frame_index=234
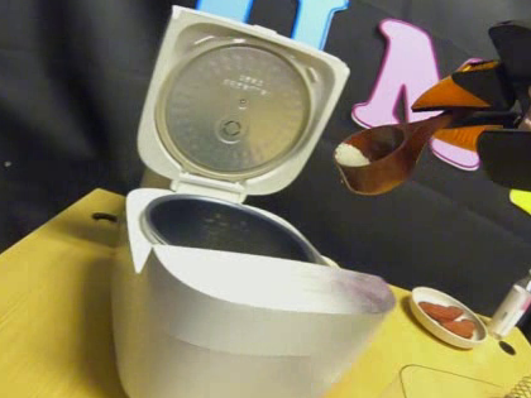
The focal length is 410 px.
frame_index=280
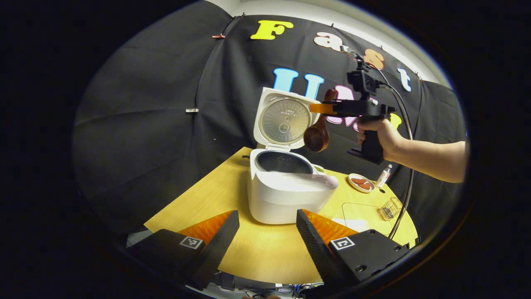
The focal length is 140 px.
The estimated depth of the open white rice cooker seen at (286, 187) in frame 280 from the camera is 10.6 inches.
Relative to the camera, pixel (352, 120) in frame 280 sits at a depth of 28.8 inches.
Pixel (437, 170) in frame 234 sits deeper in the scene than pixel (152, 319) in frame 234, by 25.5 inches.
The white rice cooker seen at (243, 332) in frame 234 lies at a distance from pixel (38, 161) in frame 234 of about 30.6 inches.
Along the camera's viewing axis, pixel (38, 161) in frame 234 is 32.4 inches out.
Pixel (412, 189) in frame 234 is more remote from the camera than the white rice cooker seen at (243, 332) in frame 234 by 25.8 inches.
